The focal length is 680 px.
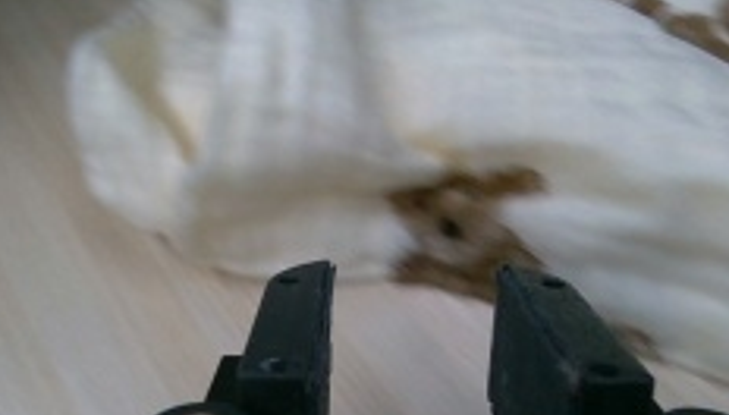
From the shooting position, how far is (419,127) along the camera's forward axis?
0.155 meters

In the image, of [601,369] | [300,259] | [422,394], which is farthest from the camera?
[300,259]

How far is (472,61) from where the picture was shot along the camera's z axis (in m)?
0.160

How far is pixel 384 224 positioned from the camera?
16.1cm

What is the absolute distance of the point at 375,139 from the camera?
6.00 inches

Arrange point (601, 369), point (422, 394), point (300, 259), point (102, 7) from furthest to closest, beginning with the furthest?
point (102, 7) > point (300, 259) > point (422, 394) > point (601, 369)

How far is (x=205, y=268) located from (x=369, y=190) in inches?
1.75

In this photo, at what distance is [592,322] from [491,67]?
9.0 centimetres

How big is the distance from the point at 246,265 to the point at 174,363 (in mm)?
28

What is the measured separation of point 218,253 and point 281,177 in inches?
1.09

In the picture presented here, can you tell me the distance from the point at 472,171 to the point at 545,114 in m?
0.019

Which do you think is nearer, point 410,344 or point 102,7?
point 410,344

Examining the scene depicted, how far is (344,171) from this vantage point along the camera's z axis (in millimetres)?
151

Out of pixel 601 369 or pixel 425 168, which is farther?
pixel 425 168

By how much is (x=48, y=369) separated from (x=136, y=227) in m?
0.040

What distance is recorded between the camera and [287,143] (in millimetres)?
145

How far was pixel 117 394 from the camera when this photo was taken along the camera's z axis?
5.78 inches

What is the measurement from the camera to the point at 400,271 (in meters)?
0.158

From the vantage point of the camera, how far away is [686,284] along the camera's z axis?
149 millimetres

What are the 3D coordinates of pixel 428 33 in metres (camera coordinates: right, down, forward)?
(0.015, -0.041, 0.167)

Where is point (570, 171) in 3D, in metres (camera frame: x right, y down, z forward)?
(0.044, -0.007, 0.147)

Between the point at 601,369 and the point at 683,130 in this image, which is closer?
the point at 601,369

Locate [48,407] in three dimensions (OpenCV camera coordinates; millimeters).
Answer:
(-71, 45, 147)
